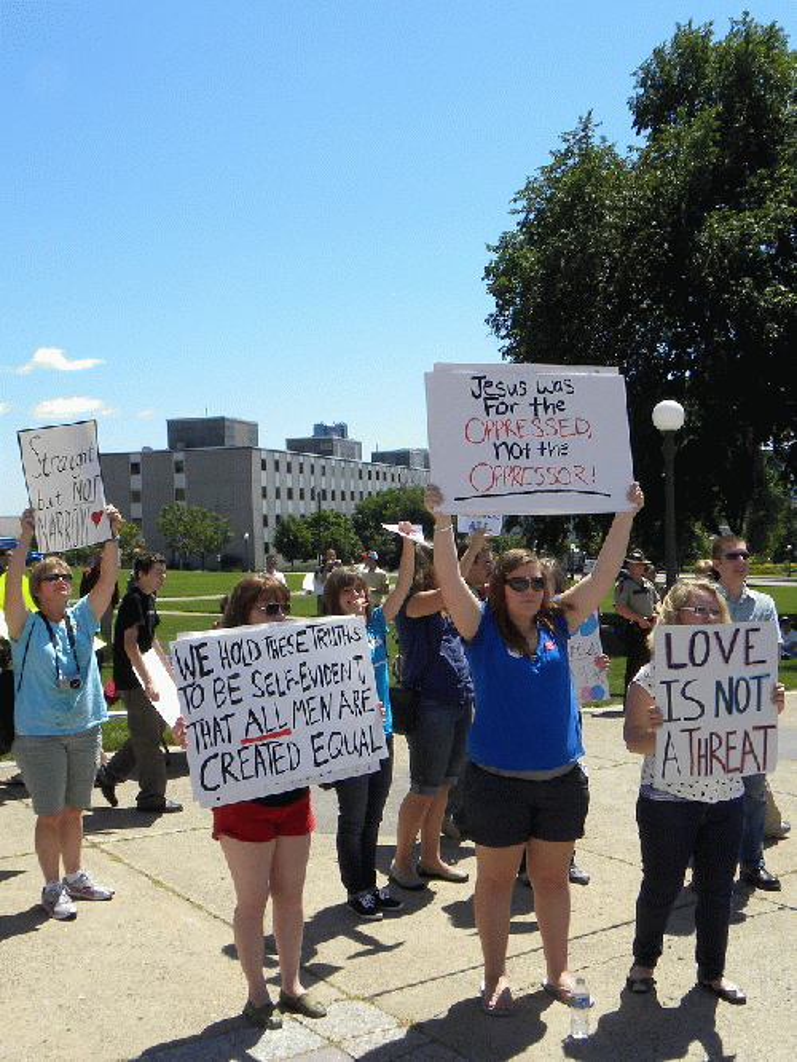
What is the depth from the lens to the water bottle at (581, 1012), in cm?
401.6
